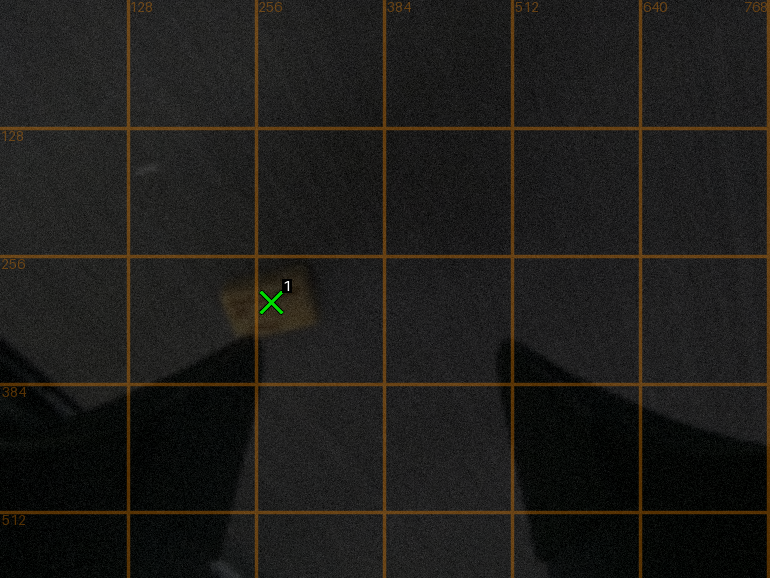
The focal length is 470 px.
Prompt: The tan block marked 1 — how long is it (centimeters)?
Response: 3.4 cm

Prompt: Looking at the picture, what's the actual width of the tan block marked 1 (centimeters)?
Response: 2.4 cm

